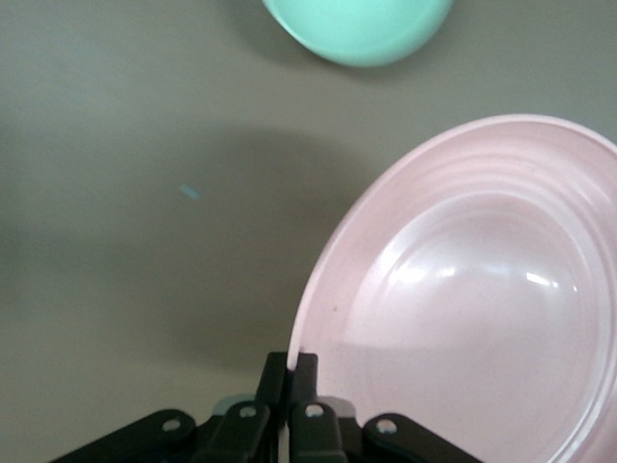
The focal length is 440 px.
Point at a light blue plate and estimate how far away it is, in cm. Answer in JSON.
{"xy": [358, 9], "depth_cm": 32.6}
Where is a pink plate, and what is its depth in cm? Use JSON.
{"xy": [489, 300], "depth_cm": 19.8}
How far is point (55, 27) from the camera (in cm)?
32.3
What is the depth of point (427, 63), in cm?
35.3
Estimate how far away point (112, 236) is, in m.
0.355
